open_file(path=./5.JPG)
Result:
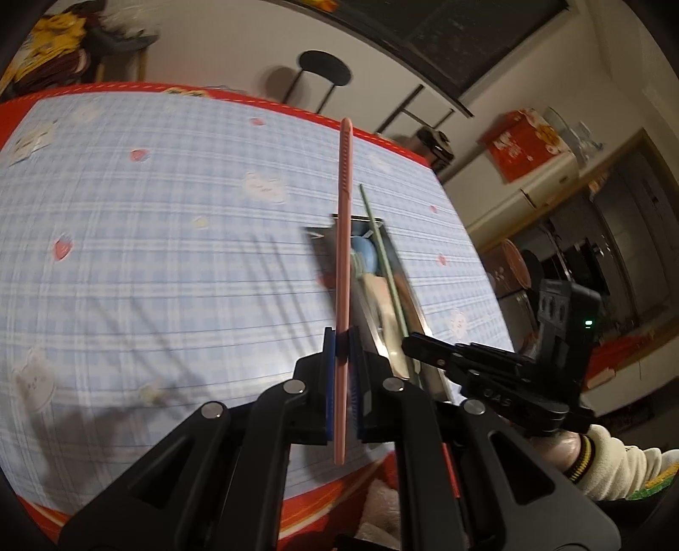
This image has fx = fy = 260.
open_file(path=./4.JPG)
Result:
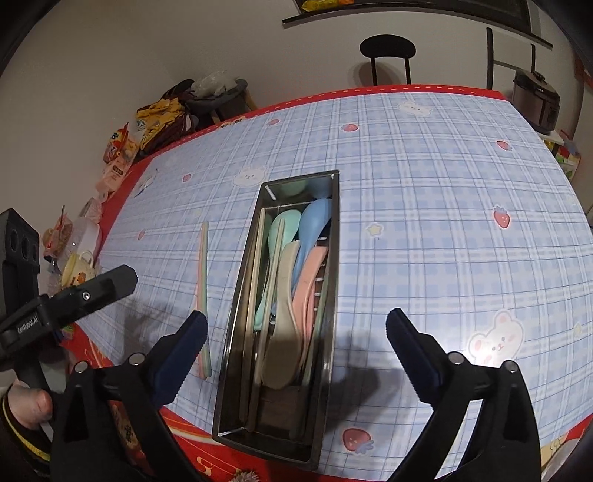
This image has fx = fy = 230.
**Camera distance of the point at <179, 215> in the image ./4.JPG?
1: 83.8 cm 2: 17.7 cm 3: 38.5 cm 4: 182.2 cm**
3

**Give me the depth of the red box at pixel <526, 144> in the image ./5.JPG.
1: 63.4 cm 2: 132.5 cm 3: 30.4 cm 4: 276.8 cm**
2

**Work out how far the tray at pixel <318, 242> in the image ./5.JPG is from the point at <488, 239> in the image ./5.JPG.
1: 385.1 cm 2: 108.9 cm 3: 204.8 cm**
3

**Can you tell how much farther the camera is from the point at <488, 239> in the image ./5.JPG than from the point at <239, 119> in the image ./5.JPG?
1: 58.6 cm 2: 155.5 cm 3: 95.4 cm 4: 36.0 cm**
2

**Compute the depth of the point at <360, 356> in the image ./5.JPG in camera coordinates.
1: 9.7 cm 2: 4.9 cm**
1

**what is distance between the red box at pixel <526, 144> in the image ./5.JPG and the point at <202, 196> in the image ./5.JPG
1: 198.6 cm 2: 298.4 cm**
1

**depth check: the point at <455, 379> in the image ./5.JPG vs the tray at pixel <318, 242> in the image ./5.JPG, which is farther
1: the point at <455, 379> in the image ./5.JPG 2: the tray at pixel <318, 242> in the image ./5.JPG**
2

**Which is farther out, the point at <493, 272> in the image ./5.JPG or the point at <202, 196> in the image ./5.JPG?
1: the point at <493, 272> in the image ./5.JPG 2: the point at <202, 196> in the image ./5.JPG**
1

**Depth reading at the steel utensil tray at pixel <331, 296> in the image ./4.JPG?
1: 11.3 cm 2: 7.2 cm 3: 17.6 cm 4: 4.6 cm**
3

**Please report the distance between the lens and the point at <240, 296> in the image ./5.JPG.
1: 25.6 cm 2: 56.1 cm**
1

